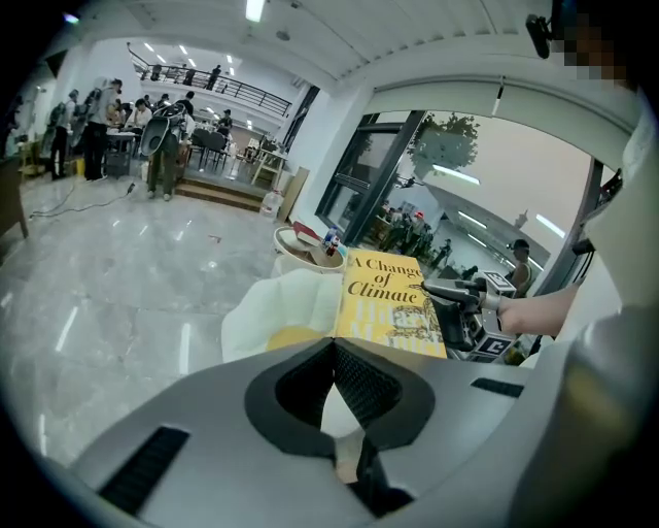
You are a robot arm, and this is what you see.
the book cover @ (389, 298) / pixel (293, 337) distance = 0.63 m
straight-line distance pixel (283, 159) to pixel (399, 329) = 2.91 m
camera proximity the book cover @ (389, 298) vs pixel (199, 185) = The book cover @ (389, 298)
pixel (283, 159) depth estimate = 2.25 m
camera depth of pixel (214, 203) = 1.76 m
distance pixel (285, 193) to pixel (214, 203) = 1.13 m
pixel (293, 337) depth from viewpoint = 0.70 m
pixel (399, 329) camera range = 0.19 m
